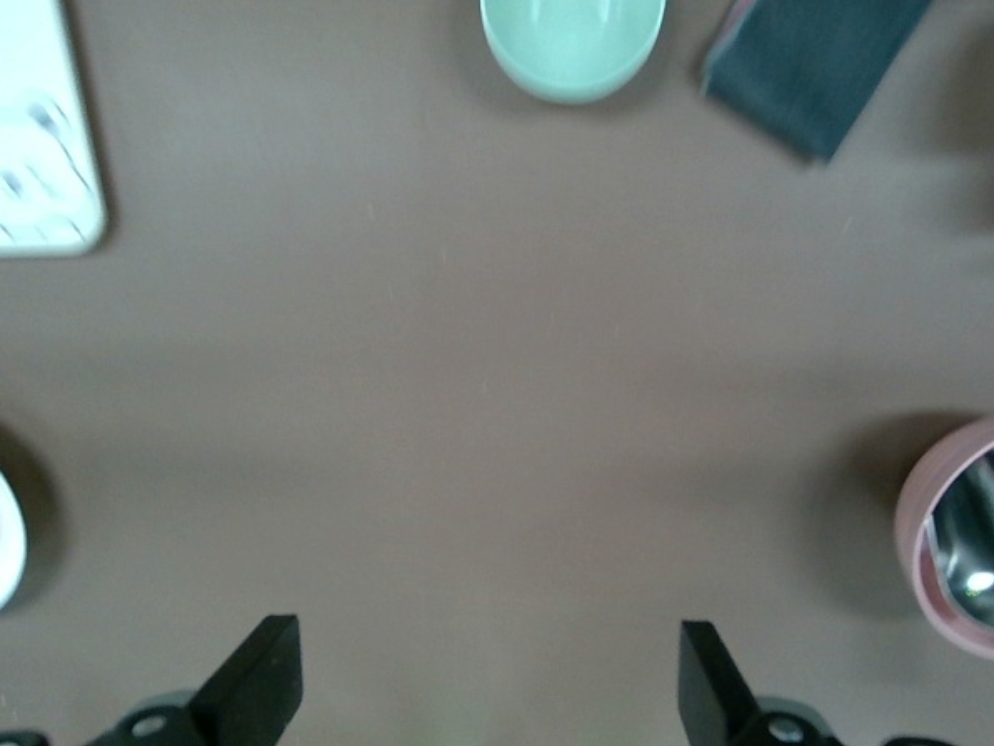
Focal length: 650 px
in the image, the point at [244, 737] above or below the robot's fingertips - below
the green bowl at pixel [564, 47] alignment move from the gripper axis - 33 millimeters to the right; 277 millimeters up
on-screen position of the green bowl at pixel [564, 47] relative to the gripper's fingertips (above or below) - above
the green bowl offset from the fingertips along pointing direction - 333 millimeters
